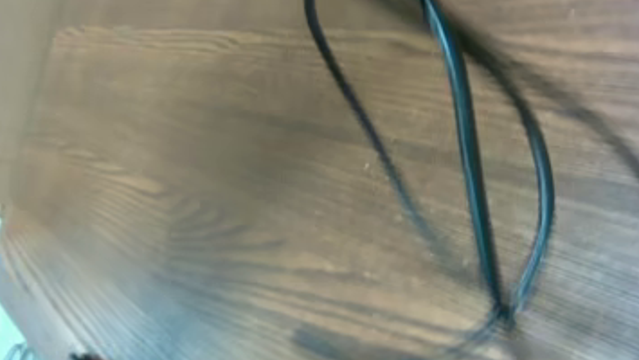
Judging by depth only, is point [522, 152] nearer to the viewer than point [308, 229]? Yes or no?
Yes

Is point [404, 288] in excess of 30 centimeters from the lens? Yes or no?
Yes

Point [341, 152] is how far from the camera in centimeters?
42.2 centimeters

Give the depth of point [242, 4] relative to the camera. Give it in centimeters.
54.8 centimeters

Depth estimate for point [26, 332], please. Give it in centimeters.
72.7 centimeters

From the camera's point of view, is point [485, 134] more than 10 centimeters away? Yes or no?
Yes

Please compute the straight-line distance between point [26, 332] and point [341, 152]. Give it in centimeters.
55.1 centimeters

